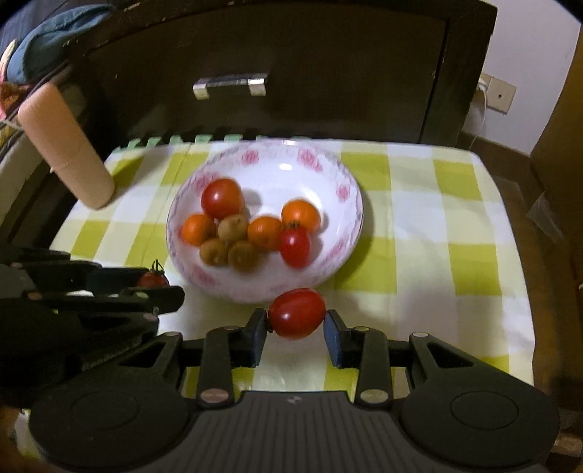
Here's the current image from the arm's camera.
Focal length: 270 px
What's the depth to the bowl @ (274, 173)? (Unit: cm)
28.4 cm, roughly.

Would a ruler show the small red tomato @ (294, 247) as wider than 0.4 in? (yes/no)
Yes

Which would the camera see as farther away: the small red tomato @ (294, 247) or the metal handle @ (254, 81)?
It's the metal handle.

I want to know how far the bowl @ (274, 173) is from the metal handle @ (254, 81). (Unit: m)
Looks like 0.108 m.

